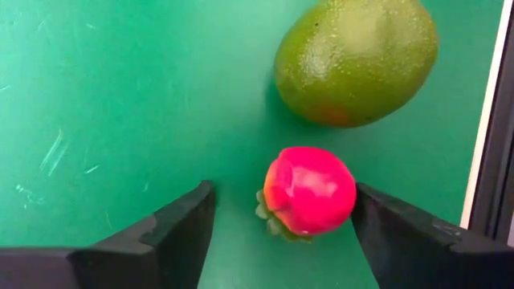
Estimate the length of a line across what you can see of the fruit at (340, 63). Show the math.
Actual size ≈ 4.6 cm
Endpoints: (275, 63), (433, 63)
Apparent size = 433 − 275 = 158 px
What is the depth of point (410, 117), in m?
0.12
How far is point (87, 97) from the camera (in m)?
0.10
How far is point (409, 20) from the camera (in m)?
0.07
